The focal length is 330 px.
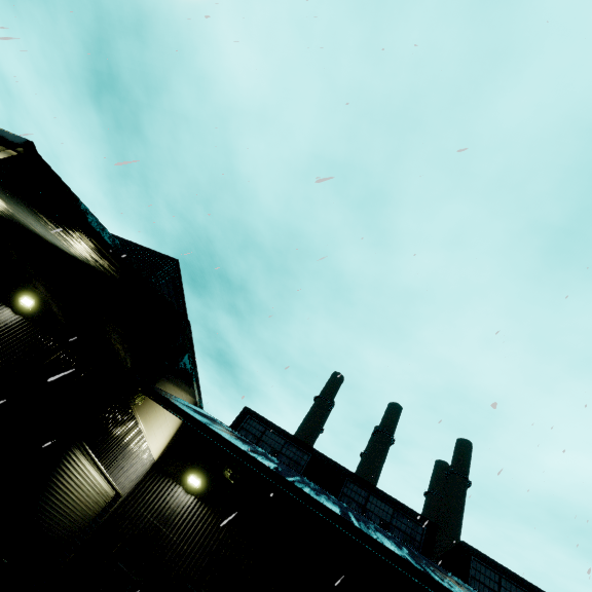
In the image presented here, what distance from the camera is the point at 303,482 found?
10016 millimetres

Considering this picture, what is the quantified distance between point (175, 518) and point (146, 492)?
4.92 feet

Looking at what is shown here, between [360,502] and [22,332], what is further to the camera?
[360,502]

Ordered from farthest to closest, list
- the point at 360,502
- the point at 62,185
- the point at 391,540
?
the point at 360,502
the point at 391,540
the point at 62,185

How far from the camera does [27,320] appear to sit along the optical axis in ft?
33.0

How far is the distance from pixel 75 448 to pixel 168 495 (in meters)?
4.78

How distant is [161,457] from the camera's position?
42.9 feet

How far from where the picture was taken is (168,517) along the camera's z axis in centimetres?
1162

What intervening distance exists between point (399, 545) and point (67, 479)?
31.9ft

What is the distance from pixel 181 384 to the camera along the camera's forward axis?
483 inches

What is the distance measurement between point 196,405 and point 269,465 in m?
6.74

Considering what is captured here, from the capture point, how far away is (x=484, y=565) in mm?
14354

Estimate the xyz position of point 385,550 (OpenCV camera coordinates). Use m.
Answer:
(1.83, 5.19, 6.63)

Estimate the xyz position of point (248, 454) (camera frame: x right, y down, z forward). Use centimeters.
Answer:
(-114, 378, 769)

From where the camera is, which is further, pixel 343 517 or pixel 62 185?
pixel 343 517

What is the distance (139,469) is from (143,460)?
0.34m

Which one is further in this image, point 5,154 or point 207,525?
point 207,525

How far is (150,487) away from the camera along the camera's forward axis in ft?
40.2

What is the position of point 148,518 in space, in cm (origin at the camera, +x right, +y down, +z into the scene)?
(-531, 803, 1152)

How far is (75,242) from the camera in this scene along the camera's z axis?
8694mm

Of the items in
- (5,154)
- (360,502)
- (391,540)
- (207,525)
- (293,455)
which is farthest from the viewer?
(293,455)

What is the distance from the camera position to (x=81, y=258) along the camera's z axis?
34.6ft

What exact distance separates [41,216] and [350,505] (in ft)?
54.7
